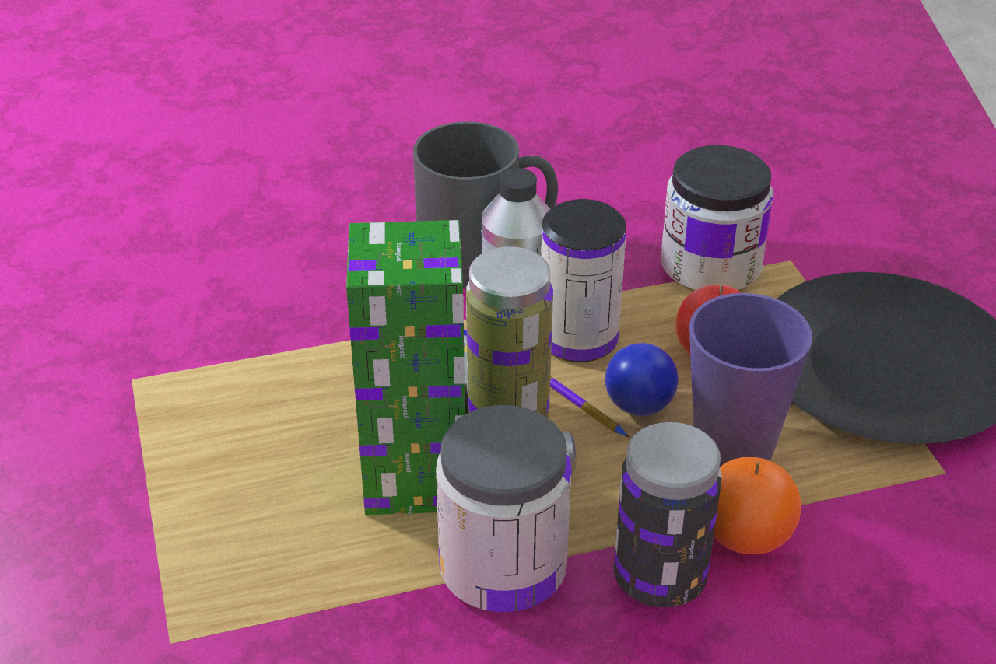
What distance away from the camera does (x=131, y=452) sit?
112.1 centimetres

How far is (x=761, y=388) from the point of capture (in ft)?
3.396

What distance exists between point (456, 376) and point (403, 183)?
451mm

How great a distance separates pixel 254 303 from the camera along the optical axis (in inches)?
49.63

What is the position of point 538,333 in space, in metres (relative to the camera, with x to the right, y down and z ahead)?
(0.029, 0.001, 1.059)

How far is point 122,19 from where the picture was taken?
1.652m

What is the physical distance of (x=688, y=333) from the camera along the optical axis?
1.172 metres

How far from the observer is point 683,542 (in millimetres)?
958

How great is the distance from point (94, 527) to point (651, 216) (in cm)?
58.3

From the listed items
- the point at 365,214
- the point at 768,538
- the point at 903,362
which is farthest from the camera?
the point at 365,214

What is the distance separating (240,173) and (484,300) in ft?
1.513

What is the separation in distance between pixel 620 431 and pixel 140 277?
45.4 centimetres

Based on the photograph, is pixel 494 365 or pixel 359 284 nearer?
pixel 359 284

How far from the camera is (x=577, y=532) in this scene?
1.059 m

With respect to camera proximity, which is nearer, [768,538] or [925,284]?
[768,538]

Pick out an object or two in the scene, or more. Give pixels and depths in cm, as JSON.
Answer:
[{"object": "can", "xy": [584, 277], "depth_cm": 114.0}, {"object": "pen", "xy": [587, 407], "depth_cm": 115.1}]

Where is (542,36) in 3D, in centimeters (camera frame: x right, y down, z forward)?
(4.9, -32.6, 162.2)

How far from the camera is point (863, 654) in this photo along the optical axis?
97.7 cm
